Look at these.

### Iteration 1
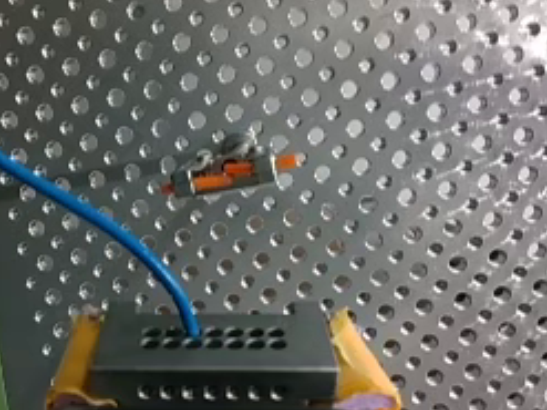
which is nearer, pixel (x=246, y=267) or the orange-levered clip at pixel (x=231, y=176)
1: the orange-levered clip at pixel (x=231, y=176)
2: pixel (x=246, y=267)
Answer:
1
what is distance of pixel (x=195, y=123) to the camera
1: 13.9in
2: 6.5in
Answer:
1
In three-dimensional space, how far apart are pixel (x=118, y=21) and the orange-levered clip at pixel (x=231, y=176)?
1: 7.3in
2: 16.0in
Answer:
1

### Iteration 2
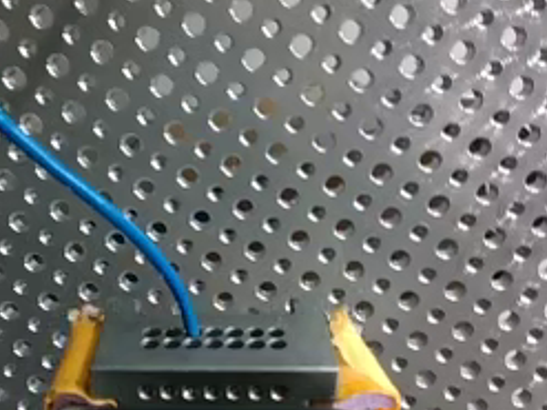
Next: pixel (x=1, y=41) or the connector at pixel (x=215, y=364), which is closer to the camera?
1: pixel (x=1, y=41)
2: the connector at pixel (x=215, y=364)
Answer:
2
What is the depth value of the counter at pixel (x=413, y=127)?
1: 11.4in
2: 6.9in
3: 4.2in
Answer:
1
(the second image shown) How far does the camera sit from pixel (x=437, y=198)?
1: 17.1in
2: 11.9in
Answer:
2
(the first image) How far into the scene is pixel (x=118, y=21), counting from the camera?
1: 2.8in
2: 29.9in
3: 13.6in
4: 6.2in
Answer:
3
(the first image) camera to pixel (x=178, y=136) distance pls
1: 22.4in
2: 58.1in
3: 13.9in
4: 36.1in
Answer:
3
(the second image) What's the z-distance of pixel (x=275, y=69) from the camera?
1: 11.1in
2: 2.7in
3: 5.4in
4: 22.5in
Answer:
1
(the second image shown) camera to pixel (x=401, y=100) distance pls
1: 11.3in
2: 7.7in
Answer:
1
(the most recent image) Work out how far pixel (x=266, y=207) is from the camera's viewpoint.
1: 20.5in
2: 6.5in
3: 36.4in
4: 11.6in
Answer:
4
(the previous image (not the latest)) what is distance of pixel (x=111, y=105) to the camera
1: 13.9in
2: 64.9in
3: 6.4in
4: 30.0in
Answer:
1
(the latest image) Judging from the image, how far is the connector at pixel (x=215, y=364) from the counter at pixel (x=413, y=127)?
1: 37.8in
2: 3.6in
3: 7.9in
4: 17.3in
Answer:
3
